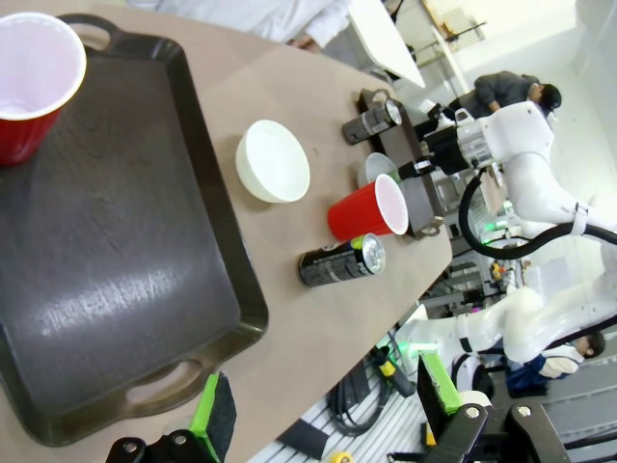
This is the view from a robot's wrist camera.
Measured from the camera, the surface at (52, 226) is 25.7 centimetres away.
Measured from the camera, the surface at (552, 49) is 266.4 centimetres away.
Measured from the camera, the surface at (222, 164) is 42.5 centimetres away.
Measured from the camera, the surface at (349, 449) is 69.1 centimetres away.
